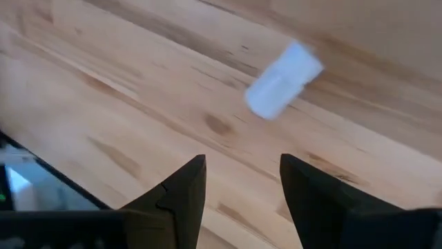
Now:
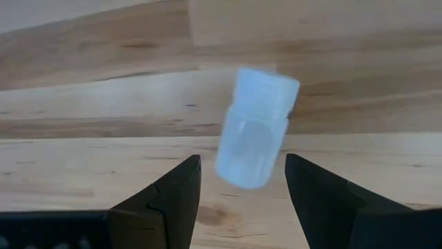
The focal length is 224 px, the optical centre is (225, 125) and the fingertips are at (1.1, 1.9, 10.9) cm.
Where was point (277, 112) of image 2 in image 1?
[301, 80]
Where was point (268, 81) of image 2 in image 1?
[306, 57]
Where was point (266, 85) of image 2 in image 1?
[303, 58]
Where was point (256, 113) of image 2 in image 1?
[288, 76]
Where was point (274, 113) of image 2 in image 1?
[299, 79]
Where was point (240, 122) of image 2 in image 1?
[276, 77]
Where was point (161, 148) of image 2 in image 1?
[207, 66]
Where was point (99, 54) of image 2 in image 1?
out of view
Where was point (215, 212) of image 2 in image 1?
[223, 126]
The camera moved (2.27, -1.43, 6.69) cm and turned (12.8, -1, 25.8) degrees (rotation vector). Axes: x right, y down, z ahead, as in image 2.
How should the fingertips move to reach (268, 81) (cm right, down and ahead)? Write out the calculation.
Same point in image 1: (306, 57)
Lens distortion: small
With the camera's turn undone = (306, 57) rotated by (-12.8, 1, -25.8) degrees = (281, 80)
Parallax in x = 281 - 268 = 13 px
Pixels from centre = 281 - 225 = 56 px
Depth = (focal length * move right - pixels from centre * move ahead) / parallax = (224 * 2.27 - 56 * 6.69) / 13 = (508.48 - 374.64) / 13 = 133.84 / 13 = 10.3 cm
Right of the camera = (x - centre x) * depth / focal length = (268 - 225) * 10.3 / 224 = 2.0 cm
Down from the camera = (y - centre y) * depth / focal length = (81 - 125) * 10.3 / 224 = -2.0 cm
From the fingertips = (right, down, depth) - fingertips = (2.0, -2.0, 10.3) - (1.1, 1.9, 10.9) = (0.9, -3.9, -0.6) cm
Would closing now pinch that exact spot? no
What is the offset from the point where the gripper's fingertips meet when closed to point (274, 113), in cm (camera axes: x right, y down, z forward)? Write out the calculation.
Same point in image 1: (299, 79)
Lens distortion: small
With the camera's turn undone = (299, 79) rotated by (-12.8, 1, -25.8) degrees = (285, 100)
Parallax in y = 100 - 113 = -13 px
Pixels from centre = 100 - 125 = -25 px
Depth = (focal length * move down - pixels from centre * move ahead) / parallax = (224 * (-1.43) - (-25) * 6.69) / (-13) = (-320.32 - (-167.25)) / (-13) = -153.07 / (-13) = 11.8 cm
Right of the camera = (x - centre x) * depth / focal length = (274 - 225) * 11.8 / 224 = 2.6 cm
Down from the camera = (y - centre y) * depth / focal length = (113 - 125) * 11.8 / 224 = -0.6 cm
From the fingertips = (right, down, depth) - fingertips = (2.6, -0.6, 11.8) - (1.1, 1.9, 10.9) = (1.5, -2.5, 0.9) cm
Would closing now pinch that exact spot? no
